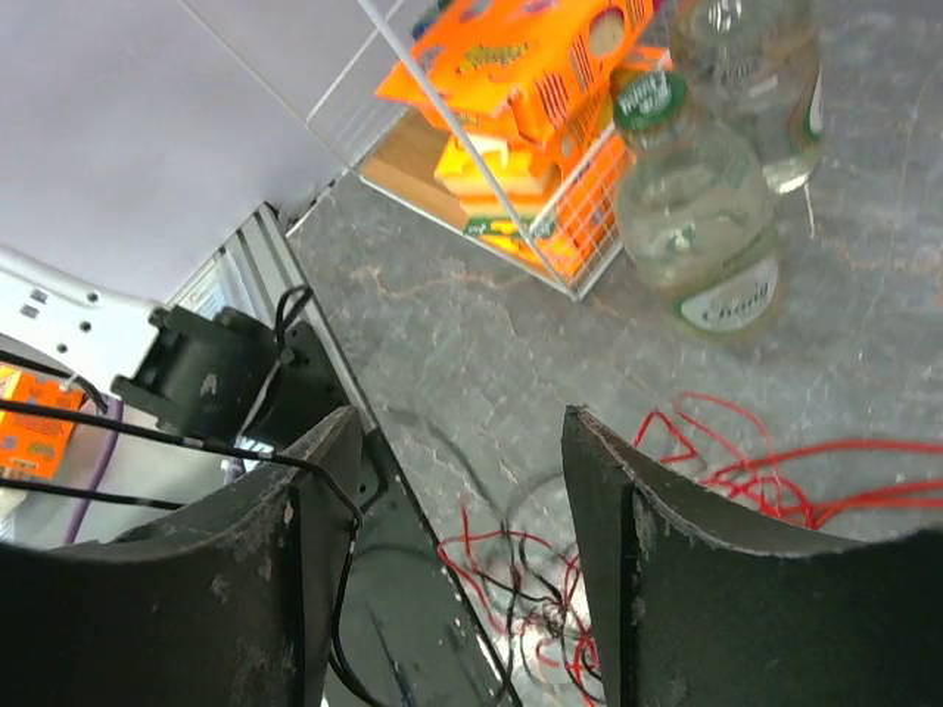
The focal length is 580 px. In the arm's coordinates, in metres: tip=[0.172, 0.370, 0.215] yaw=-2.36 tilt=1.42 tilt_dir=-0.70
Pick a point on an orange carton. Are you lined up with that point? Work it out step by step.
Orange carton: pixel (512, 65)
Spot straight below the gripper: (656, 548)
Gap right in the image ≈ 0.004 m
Gap up in the image ≈ 0.206 m
Image right, in the arm's axes = (cos(yaw), sin(yaw)) = (cos(-2.36), sin(-2.36)) = (-0.710, -0.704)
Image up, in the arm's axes = (-sin(yaw), cos(yaw)) = (0.704, -0.710)
Move = gap right * image right + gap up * image up = 0.004 * (-0.710, -0.704) + 0.206 * (0.704, -0.710) = (0.142, -0.149) m
Goal = tip + move = (0.172, 0.370) + (0.142, -0.149) = (0.314, 0.221) m
Distance to move = sqrt(0.142^2 + (-0.149)^2) = 0.206 m
Lined up (within 0.02 m)? 0.206 >= 0.02, so no
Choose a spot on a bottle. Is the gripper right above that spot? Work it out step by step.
Bottle: pixel (747, 55)
Spot straight below the gripper: (656, 548)
Gap right in the image ≈ 0.104 m
Gap up in the image ≈ 0.184 m
Image right, in the arm's axes = (cos(yaw), sin(yaw)) = (cos(-2.36), sin(-2.36)) = (-0.710, -0.704)
Image up, in the arm's axes = (-sin(yaw), cos(yaw)) = (0.704, -0.710)
Move = gap right * image right + gap up * image up = 0.104 * (-0.710, -0.704) + 0.184 * (0.704, -0.710) = (0.056, -0.204) m
Goal = tip + move = (0.172, 0.370) + (0.056, -0.204) = (0.228, 0.166) m
Distance to move = sqrt(0.056^2 + (-0.204)^2) = 0.212 m
Lined up (within 0.02 m)? 0.212 >= 0.02, so no
